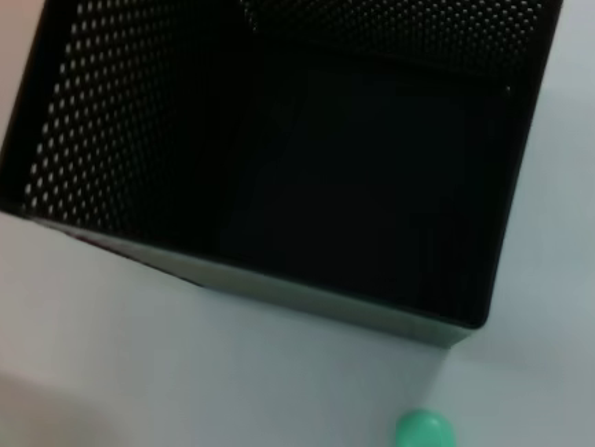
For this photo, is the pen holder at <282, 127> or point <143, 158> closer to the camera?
Point <143, 158>
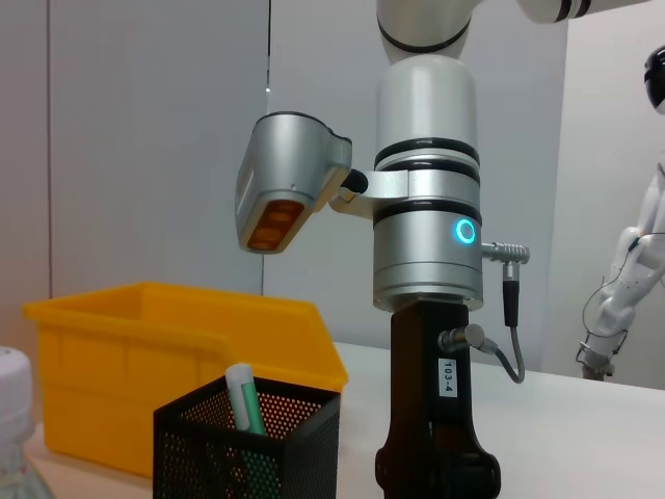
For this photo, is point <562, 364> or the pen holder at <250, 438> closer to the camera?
The pen holder at <250, 438>
